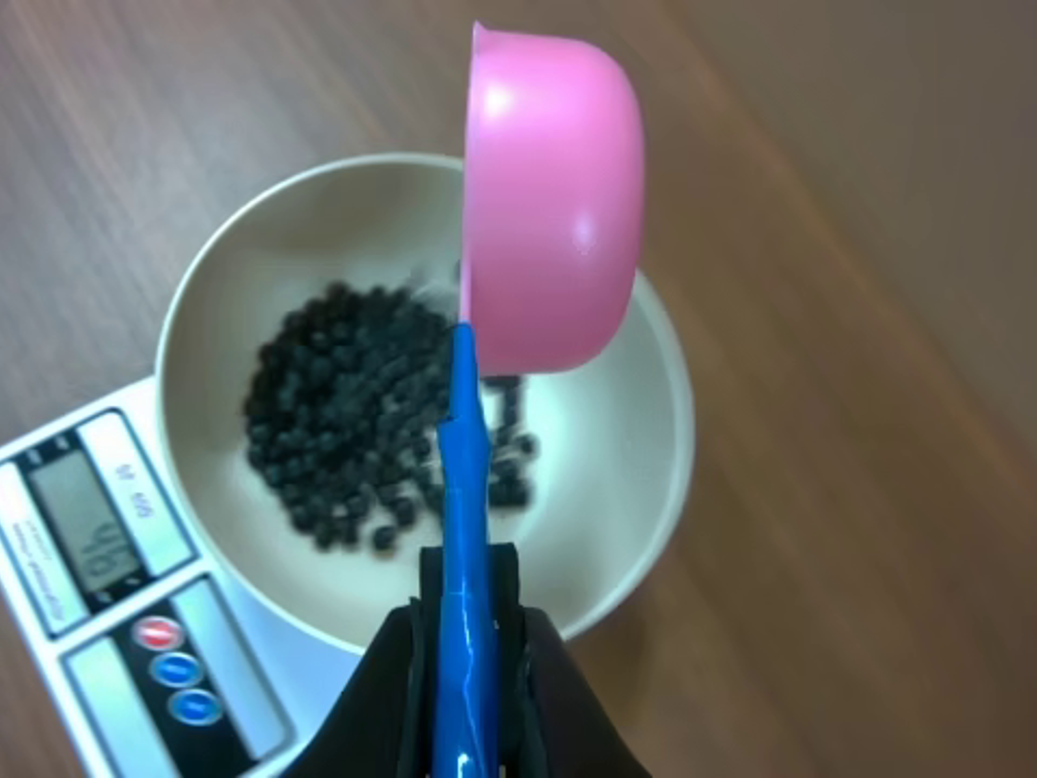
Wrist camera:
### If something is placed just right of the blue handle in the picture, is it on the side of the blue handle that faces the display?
no

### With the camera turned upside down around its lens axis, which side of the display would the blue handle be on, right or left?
left

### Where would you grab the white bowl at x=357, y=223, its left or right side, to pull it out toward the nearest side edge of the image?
left

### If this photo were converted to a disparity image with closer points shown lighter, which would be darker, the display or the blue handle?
the display

